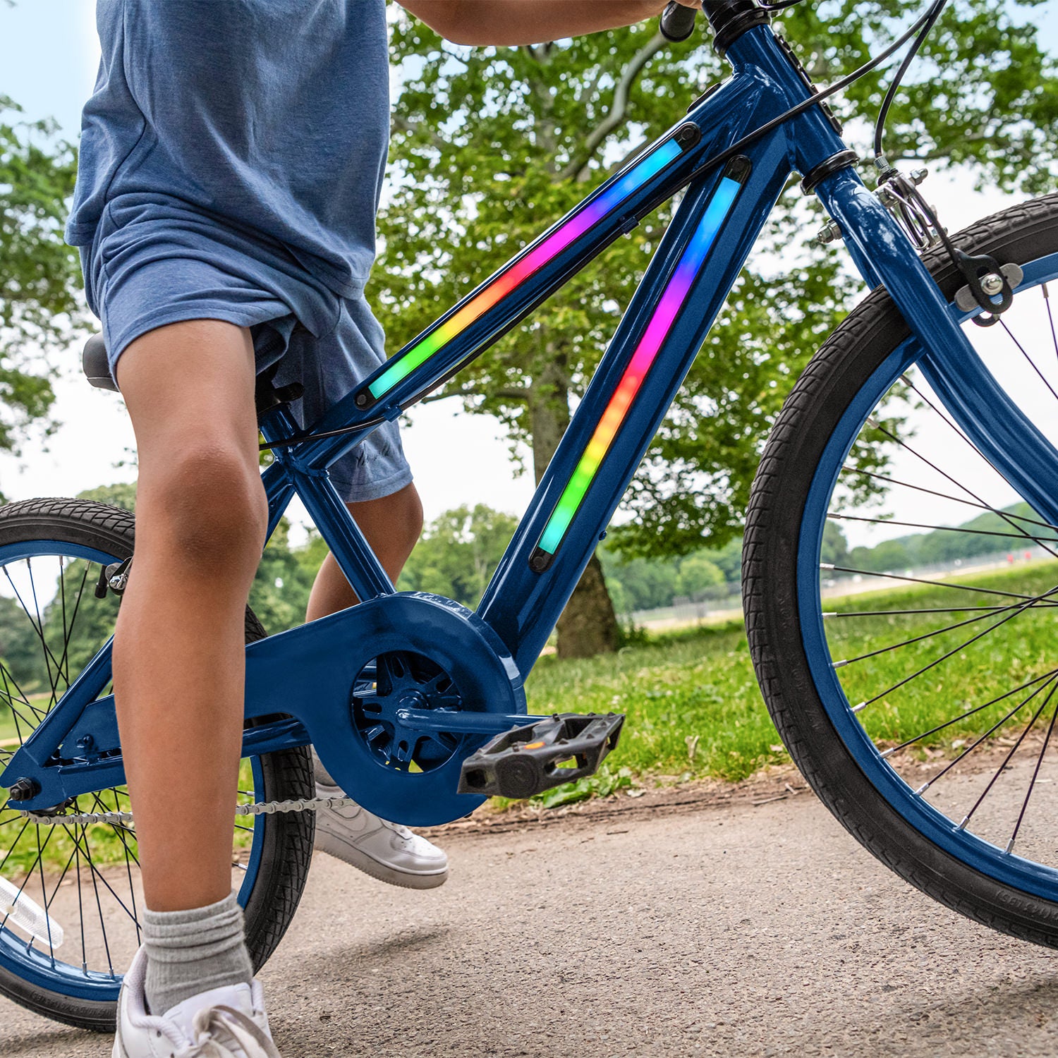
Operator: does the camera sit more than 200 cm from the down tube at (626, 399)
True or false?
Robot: false
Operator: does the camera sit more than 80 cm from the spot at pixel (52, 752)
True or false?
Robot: true
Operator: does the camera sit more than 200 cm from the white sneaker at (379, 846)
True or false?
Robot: false
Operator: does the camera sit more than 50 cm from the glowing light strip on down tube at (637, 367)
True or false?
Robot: true
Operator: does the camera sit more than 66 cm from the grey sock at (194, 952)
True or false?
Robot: true
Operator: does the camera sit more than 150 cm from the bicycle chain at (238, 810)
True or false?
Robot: false
